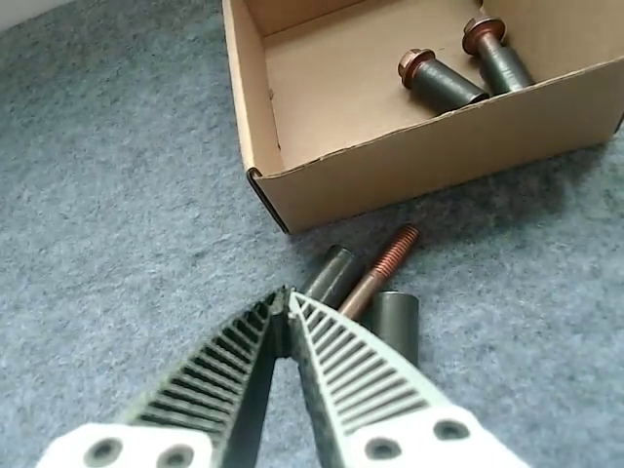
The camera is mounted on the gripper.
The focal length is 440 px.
Camera-to-cardboard box at x=439, y=157 range? Round it.
=> Depth: 18 centimeters.
Camera-to-spot at pixel x=607, y=99 range? Round it.
=> Depth: 16 centimeters.
Camera-to-spot at pixel x=161, y=342 range? Round it.
=> Depth: 20 centimeters.
Camera-to-spot at pixel x=70, y=219 range? Round it.
=> Depth: 26 centimeters.
Camera-to-spot at pixel x=283, y=317 range? Round it.
=> Depth: 12 centimeters.
Camera-to-spot at pixel x=94, y=104 range? Round it.
=> Depth: 31 centimeters.
What depth would a depth sensor at the camera report for the spot at pixel x=148, y=182? Round it.
=> About 26 centimeters.
At what distance from the camera does the spot at pixel x=369, y=24 appear? Round it.
=> Its depth is about 26 centimeters.
